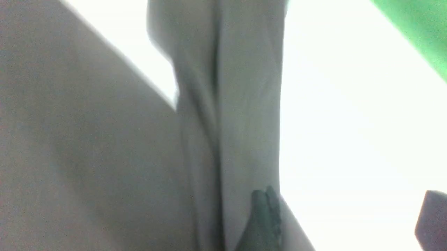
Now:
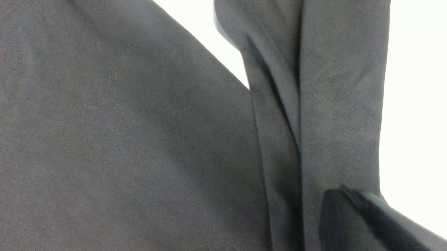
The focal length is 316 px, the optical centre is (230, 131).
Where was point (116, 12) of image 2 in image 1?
[54, 33]
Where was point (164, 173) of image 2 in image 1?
[107, 179]
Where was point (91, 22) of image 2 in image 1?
[28, 42]
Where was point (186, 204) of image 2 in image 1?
[130, 206]
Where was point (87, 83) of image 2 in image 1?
[25, 99]
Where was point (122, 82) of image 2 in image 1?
[62, 97]
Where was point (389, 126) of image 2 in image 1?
[295, 130]
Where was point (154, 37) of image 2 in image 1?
[93, 57]
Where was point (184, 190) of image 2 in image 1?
[127, 193]
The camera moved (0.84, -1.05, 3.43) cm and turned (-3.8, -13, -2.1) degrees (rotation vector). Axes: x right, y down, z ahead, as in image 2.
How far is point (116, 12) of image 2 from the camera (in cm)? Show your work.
Same point in image 1: (54, 33)
Lens distortion: small
Corrected for the turn = (54, 33) rotated by (3.8, 13, 2.1) degrees = (140, 15)
Shift in x = 140 - 116 = 24 px
Pixels from centre = 140 - 230 = -90 px
Depth = (focal length * move right - pixels from centre * move ahead) / shift = (316 * 0.84 - (-90) * 3.43) / 24 = (265.44 - (-308.7)) / 24 = 574.14 / 24 = 23.9 cm
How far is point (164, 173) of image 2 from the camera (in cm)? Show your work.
Same point in image 1: (107, 179)
Lens distortion: small
Corrected for the turn = (107, 179) rotated by (3.8, 13, 2.1) degrees = (183, 153)
Shift in y = 153 - 173 = -20 px
Pixels from centre = 153 - 131 = 22 px
Depth = (focal length * move down - pixels from centre * move ahead) / shift = (316 * (-1.05) - 22 * 3.43) / (-20) = (-331.8 - 75.46) / (-20) = -407.26 / (-20) = 20.4 cm
